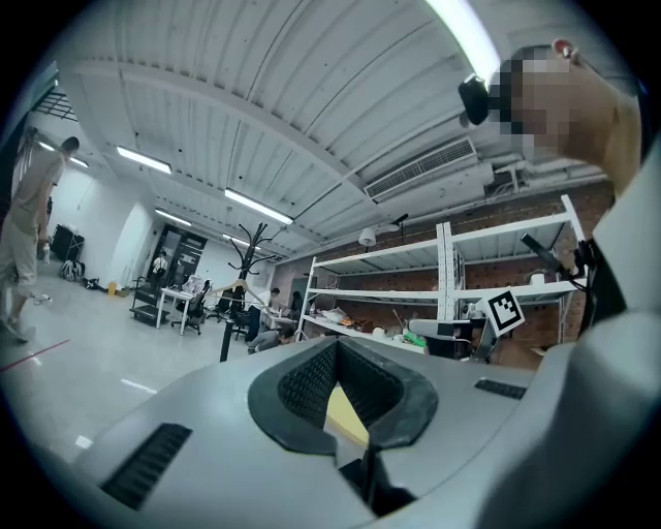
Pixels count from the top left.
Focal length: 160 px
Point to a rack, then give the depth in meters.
<235, 300>, 0.98 m
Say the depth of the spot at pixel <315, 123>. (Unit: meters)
1.29 m
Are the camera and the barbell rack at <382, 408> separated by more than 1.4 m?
I can't see the barbell rack here.
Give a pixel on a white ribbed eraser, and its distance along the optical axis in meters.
I can't find the white ribbed eraser in this picture.
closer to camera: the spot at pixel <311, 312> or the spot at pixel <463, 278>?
The spot at pixel <463, 278>
